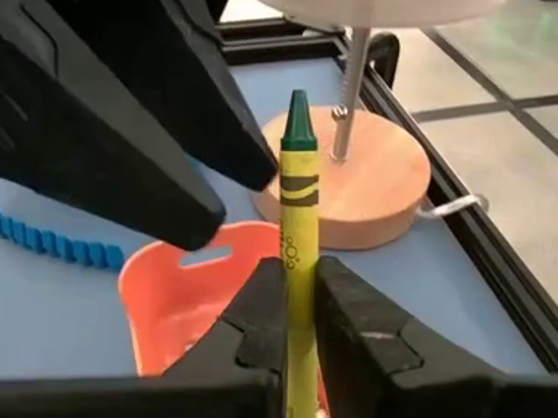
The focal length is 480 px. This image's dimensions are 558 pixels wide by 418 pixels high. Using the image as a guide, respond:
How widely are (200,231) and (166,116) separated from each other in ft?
0.140

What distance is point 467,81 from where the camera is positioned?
2.197 metres

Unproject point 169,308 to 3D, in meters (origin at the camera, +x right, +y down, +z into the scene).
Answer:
(-0.068, 0.062, 0.293)

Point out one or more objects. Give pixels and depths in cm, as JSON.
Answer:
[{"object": "yellow crayon", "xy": [297, 263], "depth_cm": 10.4}]

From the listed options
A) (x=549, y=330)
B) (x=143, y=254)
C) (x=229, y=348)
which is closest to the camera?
(x=229, y=348)

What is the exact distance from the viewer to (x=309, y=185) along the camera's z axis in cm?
10.1

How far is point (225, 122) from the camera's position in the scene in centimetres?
10.5

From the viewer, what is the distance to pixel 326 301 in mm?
90

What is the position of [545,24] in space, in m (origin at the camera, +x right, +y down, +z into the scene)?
(1.457, -1.015, 2.685)

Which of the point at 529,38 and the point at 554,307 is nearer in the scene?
the point at 554,307

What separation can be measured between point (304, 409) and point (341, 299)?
0.042m

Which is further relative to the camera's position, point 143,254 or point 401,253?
point 401,253

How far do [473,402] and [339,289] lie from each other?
0.045 metres

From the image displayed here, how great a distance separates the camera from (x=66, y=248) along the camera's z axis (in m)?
0.322

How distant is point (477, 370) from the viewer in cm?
6.2

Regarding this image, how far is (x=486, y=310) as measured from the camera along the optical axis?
0.320 m

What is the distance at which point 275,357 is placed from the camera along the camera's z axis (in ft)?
0.208

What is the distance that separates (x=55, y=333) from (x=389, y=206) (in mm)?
235
